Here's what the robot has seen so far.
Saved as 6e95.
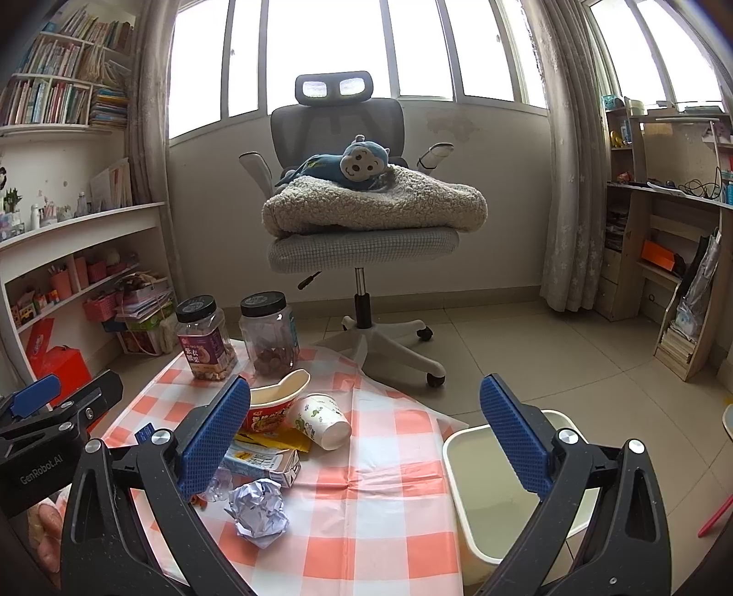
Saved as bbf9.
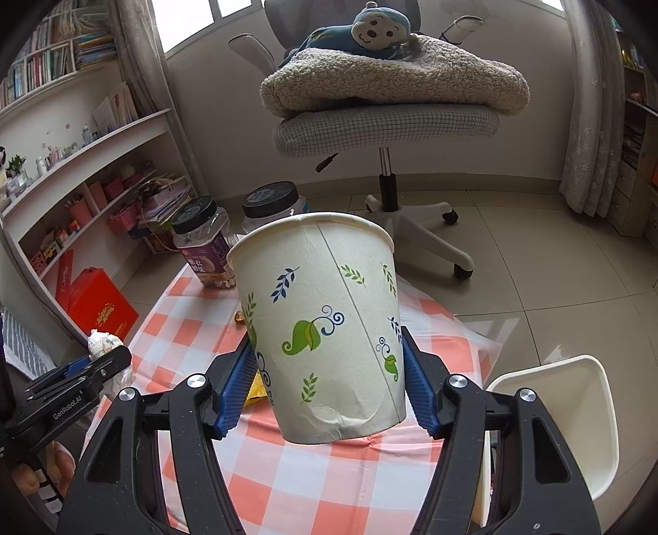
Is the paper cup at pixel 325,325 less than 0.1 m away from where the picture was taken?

yes

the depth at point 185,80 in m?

0.896 m

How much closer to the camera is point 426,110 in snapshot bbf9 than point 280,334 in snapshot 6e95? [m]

0.177 m

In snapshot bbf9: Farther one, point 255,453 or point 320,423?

point 255,453

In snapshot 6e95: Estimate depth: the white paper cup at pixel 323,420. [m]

0.363 m

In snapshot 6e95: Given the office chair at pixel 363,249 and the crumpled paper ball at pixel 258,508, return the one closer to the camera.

the crumpled paper ball

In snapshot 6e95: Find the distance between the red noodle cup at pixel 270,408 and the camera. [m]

0.365 m

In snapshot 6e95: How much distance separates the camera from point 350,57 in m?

1.052 m

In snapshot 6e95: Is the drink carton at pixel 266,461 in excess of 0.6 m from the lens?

no

